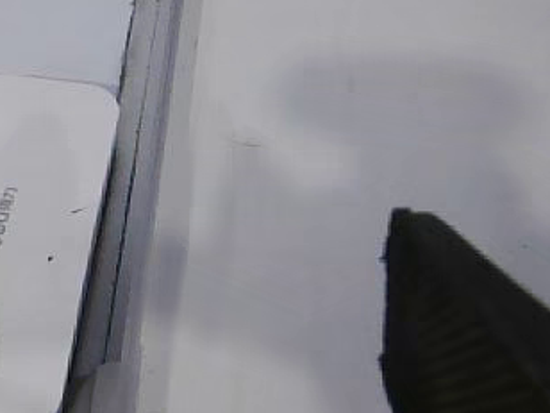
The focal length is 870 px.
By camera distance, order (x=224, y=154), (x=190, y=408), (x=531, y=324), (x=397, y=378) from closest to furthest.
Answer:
(x=531, y=324) < (x=397, y=378) < (x=190, y=408) < (x=224, y=154)

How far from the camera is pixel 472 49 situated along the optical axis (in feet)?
1.36

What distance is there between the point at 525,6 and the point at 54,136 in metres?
0.24

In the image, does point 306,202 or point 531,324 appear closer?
point 531,324

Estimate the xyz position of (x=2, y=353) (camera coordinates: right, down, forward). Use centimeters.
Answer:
(-8.6, 4.6, 27.8)

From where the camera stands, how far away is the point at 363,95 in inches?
15.57

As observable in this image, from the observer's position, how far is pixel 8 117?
1.058 feet

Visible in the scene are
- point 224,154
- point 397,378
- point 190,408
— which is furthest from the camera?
point 224,154

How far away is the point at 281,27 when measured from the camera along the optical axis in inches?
16.06

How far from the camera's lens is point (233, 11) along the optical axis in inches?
16.07

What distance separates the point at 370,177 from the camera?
14.81 inches

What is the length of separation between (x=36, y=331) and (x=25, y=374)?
1.3cm

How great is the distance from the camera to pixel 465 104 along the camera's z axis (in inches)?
15.76

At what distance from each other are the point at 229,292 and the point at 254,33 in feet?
0.42

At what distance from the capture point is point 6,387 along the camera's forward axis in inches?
10.87

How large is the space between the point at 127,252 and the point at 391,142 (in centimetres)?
12.7

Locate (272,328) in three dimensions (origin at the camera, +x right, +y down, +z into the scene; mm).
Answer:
(-1, 45, 341)

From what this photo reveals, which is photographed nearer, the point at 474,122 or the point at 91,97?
the point at 91,97

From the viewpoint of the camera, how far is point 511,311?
0.314 feet

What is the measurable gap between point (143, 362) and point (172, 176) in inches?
3.07

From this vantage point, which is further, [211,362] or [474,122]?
[474,122]

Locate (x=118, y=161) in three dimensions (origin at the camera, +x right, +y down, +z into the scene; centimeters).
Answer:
(-6.3, -1.8, 35.4)

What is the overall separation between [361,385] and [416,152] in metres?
0.10
